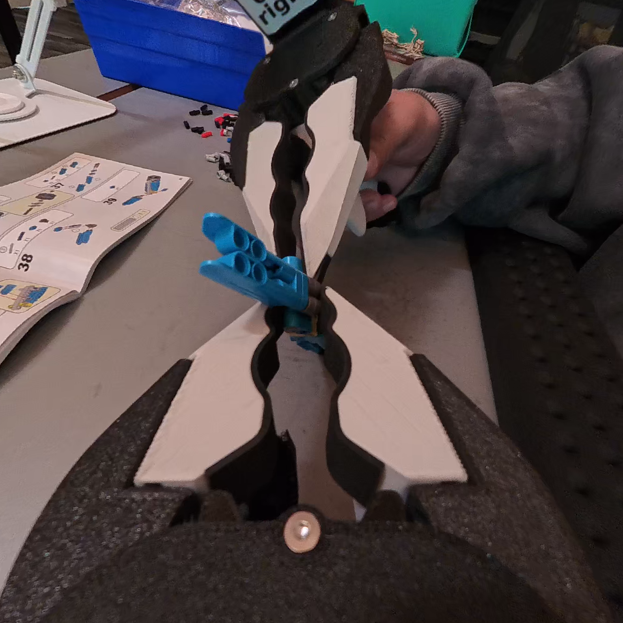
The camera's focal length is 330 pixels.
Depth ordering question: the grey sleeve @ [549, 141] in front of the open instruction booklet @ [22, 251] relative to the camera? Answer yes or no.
no
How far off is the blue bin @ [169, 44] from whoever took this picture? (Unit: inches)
18.4 in
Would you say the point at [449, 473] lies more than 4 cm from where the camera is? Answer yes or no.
yes
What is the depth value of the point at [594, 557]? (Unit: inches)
5.8 in
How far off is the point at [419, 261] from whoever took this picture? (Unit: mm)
318 mm
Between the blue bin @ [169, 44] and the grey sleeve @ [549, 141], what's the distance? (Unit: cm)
49.9 cm
